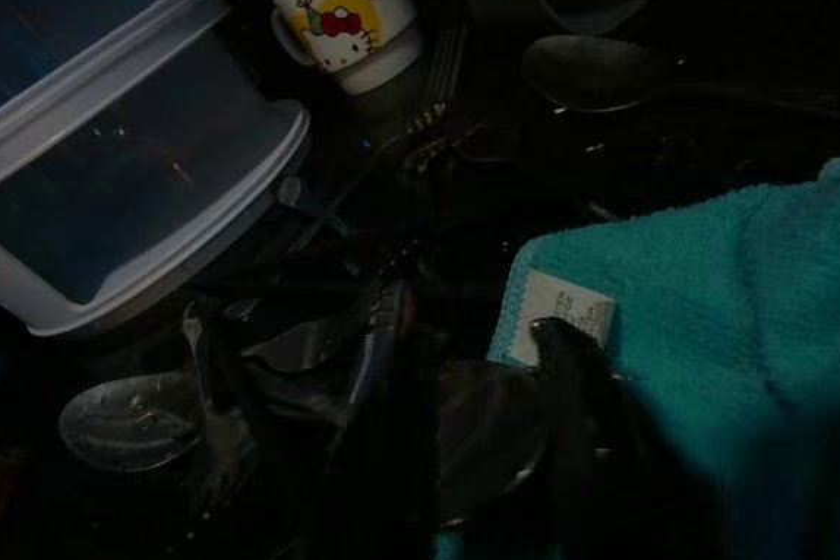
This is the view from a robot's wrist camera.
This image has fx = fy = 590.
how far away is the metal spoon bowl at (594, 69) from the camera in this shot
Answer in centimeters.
About 24.1cm
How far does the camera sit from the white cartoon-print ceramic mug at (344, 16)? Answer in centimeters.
About 39.8cm
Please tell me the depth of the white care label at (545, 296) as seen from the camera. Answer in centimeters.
About 14.0cm
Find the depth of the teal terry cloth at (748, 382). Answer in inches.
About 3.5in
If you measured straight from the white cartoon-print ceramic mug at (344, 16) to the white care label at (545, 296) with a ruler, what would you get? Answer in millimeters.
About 324mm
